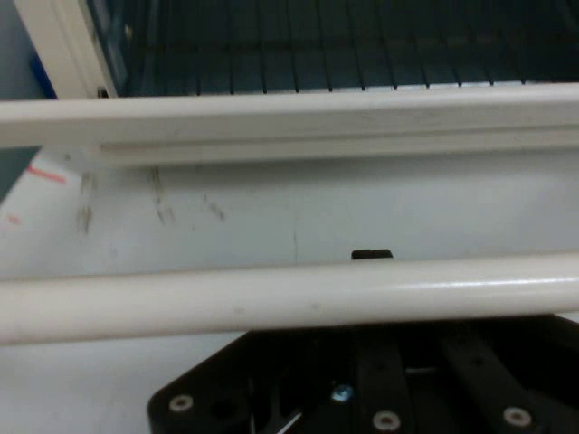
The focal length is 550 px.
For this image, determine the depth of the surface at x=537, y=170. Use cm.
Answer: 41.2 cm
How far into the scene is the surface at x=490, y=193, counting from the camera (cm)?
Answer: 39.6 cm
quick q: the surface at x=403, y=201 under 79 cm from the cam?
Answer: yep
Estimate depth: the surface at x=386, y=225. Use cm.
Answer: 37.4 cm
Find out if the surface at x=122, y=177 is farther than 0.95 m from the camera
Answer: nope
